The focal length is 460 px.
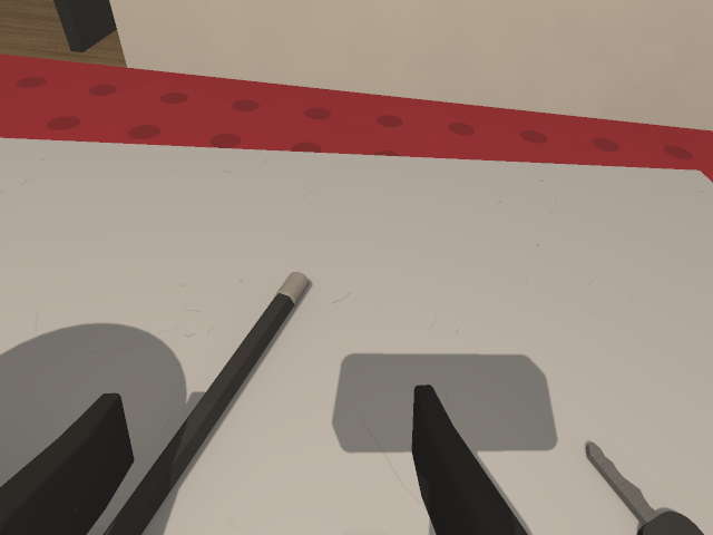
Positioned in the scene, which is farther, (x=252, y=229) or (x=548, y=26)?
(x=548, y=26)

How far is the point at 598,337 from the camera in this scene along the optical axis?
19.5 cm

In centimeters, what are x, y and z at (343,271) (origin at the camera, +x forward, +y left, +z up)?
(21.2, 0.6, -0.2)

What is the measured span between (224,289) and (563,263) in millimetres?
164

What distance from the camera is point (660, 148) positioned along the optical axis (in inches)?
12.88

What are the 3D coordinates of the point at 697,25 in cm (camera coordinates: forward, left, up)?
(50.4, -37.8, 26.8)

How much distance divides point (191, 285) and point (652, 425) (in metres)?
0.19

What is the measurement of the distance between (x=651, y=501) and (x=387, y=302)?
114mm

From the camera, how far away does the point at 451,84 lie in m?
0.57

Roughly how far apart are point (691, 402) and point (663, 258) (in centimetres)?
9.0

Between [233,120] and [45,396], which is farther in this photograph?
[233,120]

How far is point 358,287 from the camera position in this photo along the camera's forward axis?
205 millimetres

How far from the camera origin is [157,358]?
17.1 cm

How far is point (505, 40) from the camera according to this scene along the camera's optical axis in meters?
0.53

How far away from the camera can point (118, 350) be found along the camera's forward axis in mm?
172

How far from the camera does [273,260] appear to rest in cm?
21.3

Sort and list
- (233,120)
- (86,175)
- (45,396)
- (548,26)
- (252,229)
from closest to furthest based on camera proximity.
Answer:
(45,396) → (252,229) → (86,175) → (233,120) → (548,26)
